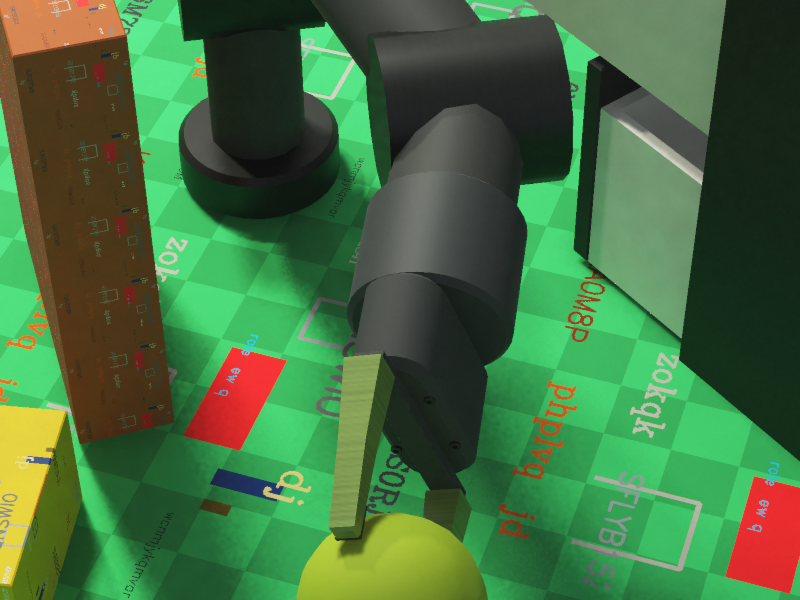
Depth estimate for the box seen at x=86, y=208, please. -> 106.2 cm.
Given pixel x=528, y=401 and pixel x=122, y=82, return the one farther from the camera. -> Pixel x=528, y=401.
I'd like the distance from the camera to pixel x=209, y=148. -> 131.5 cm.
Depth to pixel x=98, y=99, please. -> 101.7 cm.
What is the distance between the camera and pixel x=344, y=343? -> 124.0 cm.
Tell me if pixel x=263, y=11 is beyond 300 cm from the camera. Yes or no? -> No.
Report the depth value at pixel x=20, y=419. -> 109.7 cm.
